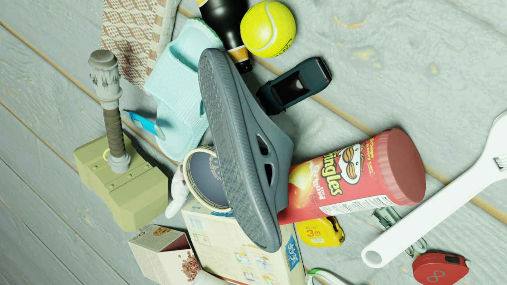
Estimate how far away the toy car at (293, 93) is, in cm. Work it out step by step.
Endpoints: (262, 105), (327, 67)
Real size ≈ 9.7 cm
Size in the image = √((327 − 262)² + (105 − 67)²) = 75 px
Focal length ≈ 360 px
Depth = focal length × real size / size in the image = 360 × 9.7 / 75 = 46.6 cm
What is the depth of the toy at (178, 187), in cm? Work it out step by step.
Endpoints: (182, 162), (169, 218)
Real size ≈ 10.5 cm
Size in the image = √((182 − 169)² + (218 − 162)²) = 57 px
Depth = focal length × real size / size in the image = 360 × 10.5 / 57 = 66.3 cm
